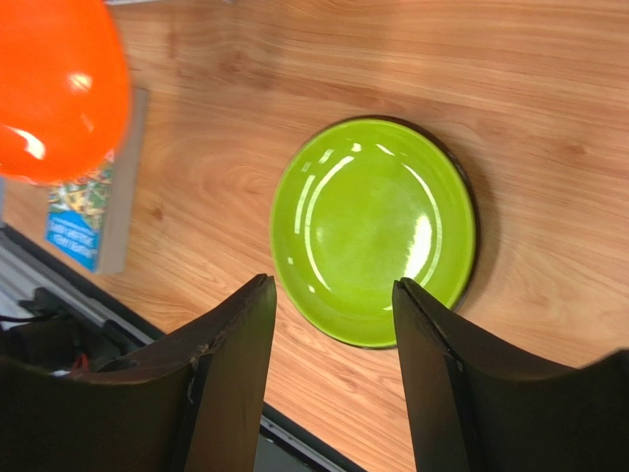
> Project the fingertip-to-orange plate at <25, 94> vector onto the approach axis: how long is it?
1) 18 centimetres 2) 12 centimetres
2)
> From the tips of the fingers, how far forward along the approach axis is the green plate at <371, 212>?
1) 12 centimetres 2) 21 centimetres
1)
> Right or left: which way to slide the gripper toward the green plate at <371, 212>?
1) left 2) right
2)
